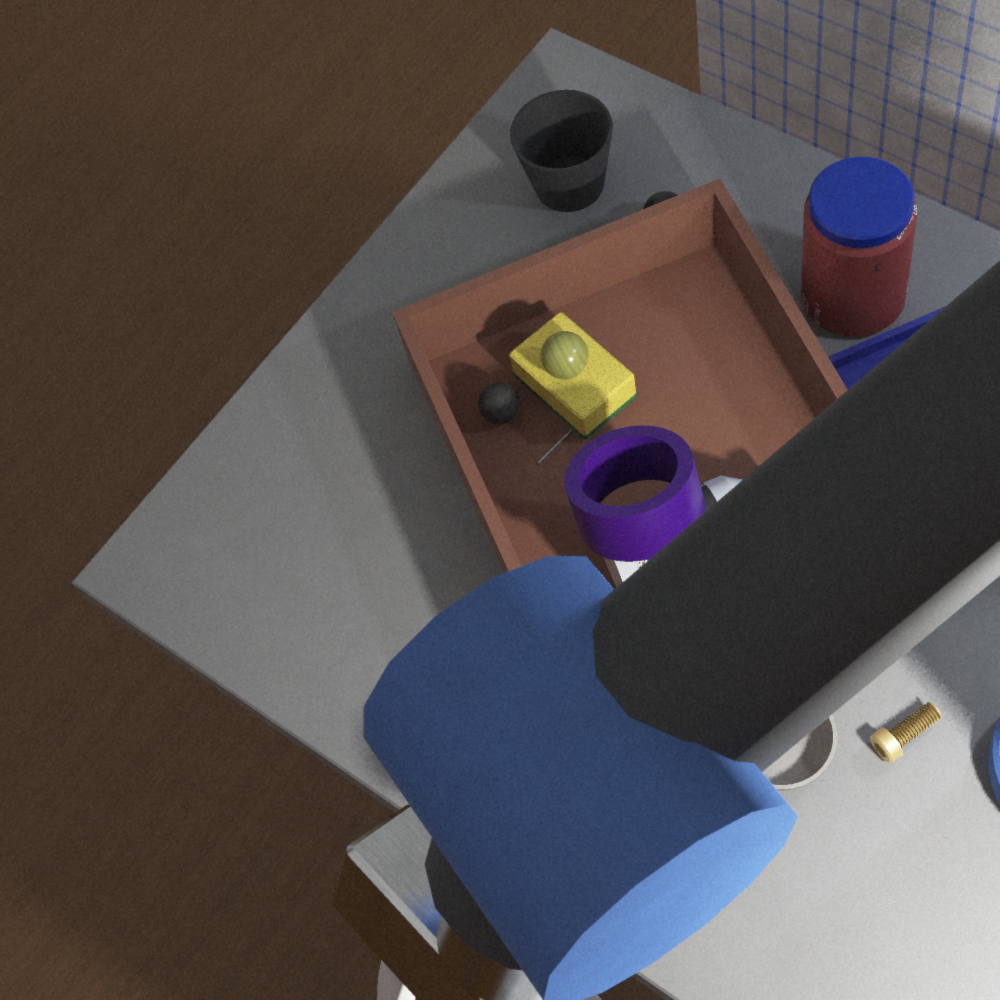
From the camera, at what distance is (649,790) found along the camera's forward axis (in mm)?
560

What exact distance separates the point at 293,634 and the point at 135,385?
1040 millimetres

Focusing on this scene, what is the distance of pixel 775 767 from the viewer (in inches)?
50.40

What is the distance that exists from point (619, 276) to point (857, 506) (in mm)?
949

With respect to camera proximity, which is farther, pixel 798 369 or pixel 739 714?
pixel 798 369

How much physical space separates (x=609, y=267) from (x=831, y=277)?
20.0 centimetres

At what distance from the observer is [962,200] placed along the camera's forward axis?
1910 millimetres

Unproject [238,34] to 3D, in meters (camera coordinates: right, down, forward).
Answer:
(-0.399, -0.710, 2.618)

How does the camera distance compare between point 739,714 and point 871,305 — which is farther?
point 871,305

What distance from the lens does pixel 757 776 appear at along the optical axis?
58.4 centimetres

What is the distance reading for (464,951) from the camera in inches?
26.76

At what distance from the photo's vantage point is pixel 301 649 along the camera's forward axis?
1383mm

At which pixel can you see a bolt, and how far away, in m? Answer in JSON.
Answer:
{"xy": [904, 732], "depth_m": 1.263}

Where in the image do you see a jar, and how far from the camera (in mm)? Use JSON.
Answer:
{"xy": [857, 246], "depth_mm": 1336}

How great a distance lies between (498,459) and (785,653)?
2.872 ft

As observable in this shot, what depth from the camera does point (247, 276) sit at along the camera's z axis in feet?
7.876

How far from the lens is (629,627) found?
58.9cm

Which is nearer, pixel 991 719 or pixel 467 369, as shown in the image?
pixel 991 719

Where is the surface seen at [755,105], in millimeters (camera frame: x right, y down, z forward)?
(299, -462, 2008)
